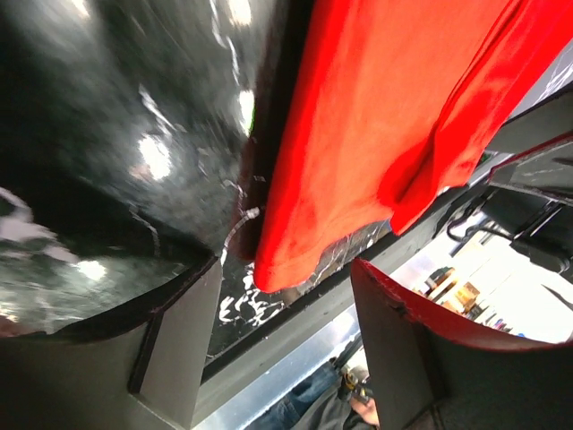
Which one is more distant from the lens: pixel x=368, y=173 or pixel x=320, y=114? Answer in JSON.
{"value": "pixel x=368, y=173"}
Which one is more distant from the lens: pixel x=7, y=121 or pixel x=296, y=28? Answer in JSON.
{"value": "pixel x=296, y=28"}
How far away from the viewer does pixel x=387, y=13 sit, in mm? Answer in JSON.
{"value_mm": 99}
